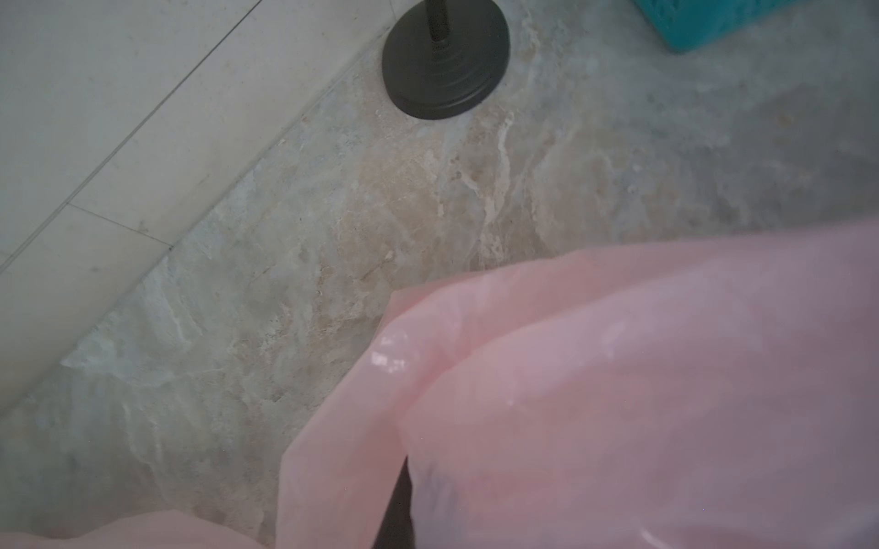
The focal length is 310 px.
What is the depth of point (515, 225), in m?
0.23
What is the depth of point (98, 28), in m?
0.21
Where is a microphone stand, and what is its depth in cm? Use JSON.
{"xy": [444, 61], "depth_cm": 25.5}
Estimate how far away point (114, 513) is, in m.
0.25
